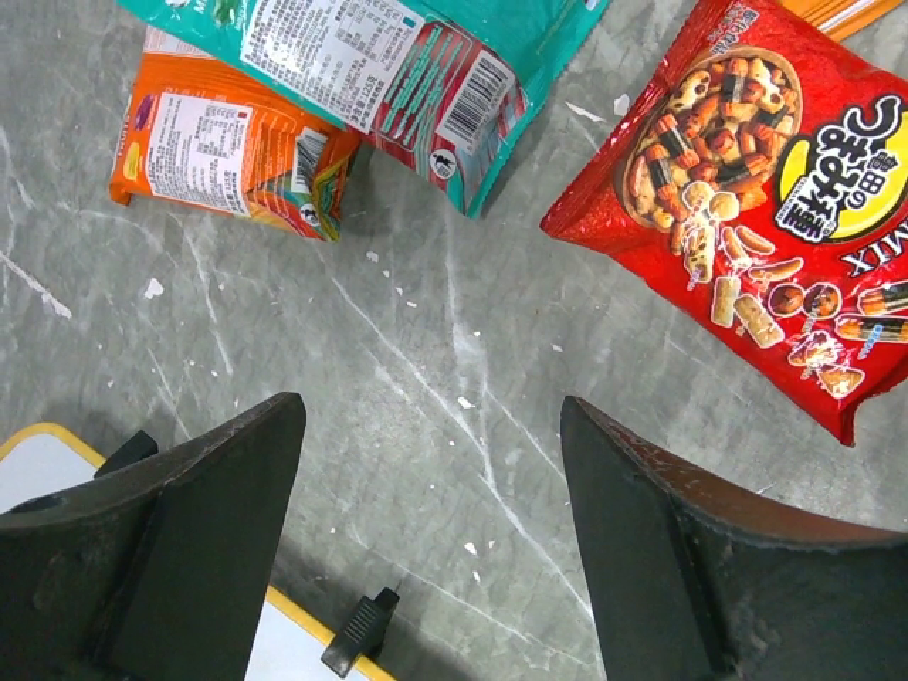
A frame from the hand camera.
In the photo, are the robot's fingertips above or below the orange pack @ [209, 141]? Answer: below
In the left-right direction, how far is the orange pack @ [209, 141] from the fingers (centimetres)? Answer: left 11.1 cm
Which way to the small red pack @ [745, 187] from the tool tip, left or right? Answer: right
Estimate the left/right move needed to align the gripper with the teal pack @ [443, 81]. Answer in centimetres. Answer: left 0.7 cm
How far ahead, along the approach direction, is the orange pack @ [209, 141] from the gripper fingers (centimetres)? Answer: 14.2 cm
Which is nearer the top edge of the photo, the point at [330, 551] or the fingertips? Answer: the fingertips
